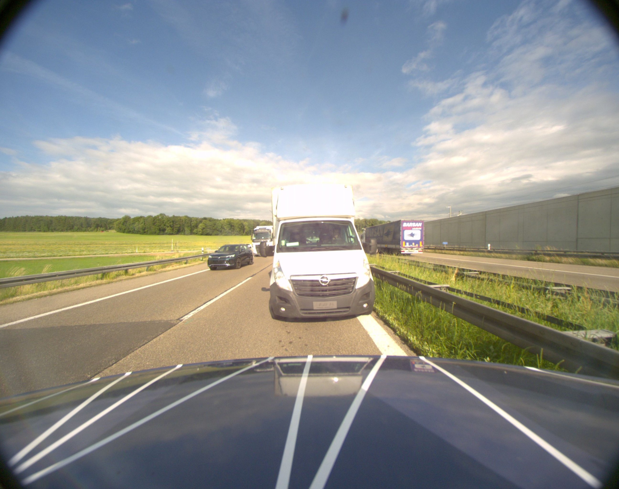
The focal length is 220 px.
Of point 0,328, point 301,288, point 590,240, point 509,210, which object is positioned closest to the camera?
point 301,288

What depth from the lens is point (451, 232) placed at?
122ft

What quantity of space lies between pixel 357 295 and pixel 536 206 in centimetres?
3118

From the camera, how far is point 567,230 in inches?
814

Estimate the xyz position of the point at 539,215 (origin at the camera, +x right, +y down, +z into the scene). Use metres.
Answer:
(24.35, -3.41, 23.17)

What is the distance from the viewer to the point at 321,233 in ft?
19.3

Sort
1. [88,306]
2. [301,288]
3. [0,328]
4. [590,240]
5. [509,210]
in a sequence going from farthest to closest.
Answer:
[509,210] > [590,240] > [88,306] > [0,328] > [301,288]

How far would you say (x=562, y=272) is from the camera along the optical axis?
37.7 ft

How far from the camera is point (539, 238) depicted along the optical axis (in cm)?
2320

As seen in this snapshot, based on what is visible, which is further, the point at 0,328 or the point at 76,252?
the point at 76,252

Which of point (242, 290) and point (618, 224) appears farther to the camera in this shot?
point (618, 224)

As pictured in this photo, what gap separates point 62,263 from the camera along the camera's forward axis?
115ft

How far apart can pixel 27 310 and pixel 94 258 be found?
167 ft

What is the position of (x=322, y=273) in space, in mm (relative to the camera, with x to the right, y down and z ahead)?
(198, 461, 3777)

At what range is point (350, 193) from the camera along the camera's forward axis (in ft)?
19.7

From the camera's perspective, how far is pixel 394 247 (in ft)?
83.3

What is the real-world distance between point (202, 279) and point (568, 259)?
24.2m

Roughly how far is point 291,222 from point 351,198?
6.66 ft

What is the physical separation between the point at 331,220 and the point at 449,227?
40.5 m

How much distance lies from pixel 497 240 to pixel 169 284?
35.9 metres

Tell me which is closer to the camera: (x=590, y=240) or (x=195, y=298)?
(x=195, y=298)

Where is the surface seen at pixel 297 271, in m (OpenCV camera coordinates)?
(-0.25, 0.46, 3.99)

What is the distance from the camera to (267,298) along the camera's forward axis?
3912 millimetres
